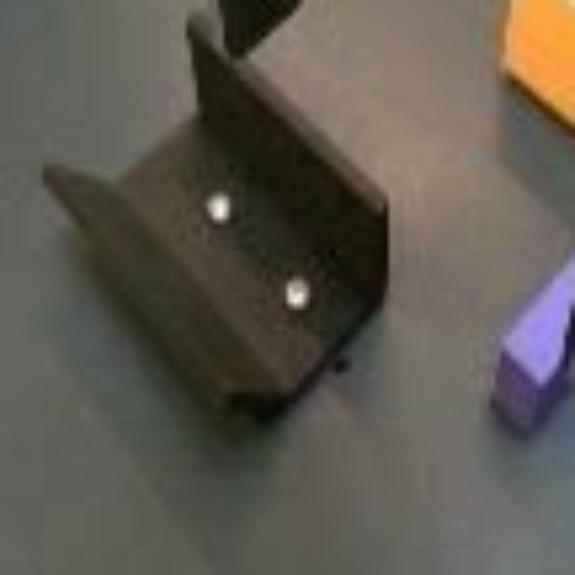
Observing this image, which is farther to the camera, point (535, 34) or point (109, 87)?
point (109, 87)

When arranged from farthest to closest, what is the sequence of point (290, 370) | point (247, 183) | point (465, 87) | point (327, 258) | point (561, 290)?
point (465, 87) > point (247, 183) > point (327, 258) > point (290, 370) > point (561, 290)

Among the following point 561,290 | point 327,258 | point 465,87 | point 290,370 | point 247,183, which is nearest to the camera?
point 561,290

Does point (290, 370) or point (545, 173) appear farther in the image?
point (545, 173)

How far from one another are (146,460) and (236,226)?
90mm

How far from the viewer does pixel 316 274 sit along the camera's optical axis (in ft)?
1.18

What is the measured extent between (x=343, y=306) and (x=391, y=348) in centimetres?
2.4

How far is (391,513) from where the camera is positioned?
31.4 centimetres

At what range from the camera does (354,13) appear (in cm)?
44.4

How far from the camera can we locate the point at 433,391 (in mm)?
336

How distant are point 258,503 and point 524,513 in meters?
0.10

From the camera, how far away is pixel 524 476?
1.036 feet

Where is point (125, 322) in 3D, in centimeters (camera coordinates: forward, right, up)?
(36.4, -6.9, -1.2)

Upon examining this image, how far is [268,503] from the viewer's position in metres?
0.32

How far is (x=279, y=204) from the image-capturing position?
0.38 meters

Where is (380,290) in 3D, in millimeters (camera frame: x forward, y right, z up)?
(348, 40, -1)

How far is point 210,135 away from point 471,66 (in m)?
0.13

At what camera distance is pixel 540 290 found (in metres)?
0.35

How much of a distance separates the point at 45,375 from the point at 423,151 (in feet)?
0.61

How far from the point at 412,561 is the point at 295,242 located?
0.12 m

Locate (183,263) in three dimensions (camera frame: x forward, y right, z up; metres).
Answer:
(0.368, -0.044, 0.007)

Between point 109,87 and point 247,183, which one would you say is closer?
point 247,183

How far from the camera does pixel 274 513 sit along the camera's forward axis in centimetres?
31.8
